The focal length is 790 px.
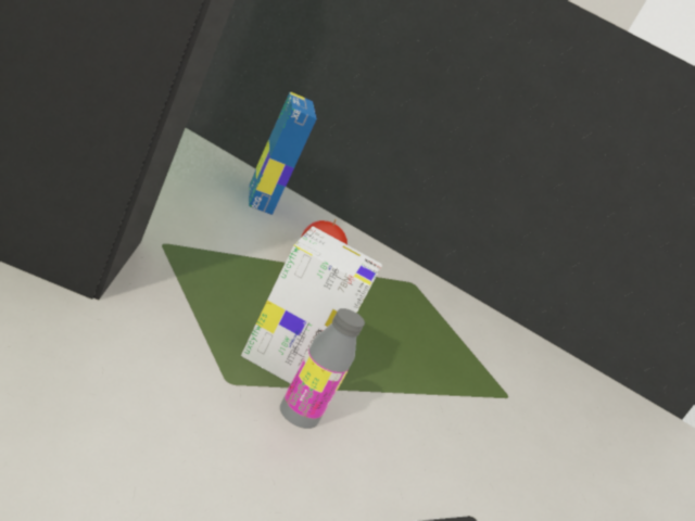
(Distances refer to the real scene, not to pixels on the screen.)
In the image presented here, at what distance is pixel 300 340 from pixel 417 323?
0.33m

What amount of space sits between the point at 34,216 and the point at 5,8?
20.6 centimetres

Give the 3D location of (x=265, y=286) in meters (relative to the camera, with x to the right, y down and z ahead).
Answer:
(-0.109, 0.034, 1.043)

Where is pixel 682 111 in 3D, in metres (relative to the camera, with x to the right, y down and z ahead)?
(0.558, -0.249, 1.308)

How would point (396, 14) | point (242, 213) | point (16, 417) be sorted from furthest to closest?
1. point (396, 14)
2. point (242, 213)
3. point (16, 417)

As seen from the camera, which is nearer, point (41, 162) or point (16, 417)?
point (16, 417)

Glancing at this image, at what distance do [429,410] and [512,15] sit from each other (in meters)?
0.75

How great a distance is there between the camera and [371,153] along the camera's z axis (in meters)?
1.50

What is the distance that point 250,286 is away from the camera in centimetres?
102.5

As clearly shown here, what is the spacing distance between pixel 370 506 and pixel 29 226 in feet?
1.47

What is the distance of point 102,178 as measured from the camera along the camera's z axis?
2.586 feet

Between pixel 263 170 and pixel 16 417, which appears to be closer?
pixel 16 417

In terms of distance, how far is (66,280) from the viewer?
0.84 m

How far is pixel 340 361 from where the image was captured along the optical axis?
781mm

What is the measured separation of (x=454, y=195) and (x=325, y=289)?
0.70 metres

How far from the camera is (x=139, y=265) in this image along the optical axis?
3.112 ft

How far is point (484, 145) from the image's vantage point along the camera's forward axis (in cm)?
142.8

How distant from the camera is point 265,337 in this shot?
2.830ft

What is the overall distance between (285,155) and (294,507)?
632 mm

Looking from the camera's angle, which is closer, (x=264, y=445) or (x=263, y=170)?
(x=264, y=445)

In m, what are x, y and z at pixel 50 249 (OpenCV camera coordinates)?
(-0.311, -0.012, 0.823)

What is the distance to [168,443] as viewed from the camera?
710 millimetres

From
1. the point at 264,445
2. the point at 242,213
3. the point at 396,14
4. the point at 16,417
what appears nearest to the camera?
the point at 16,417
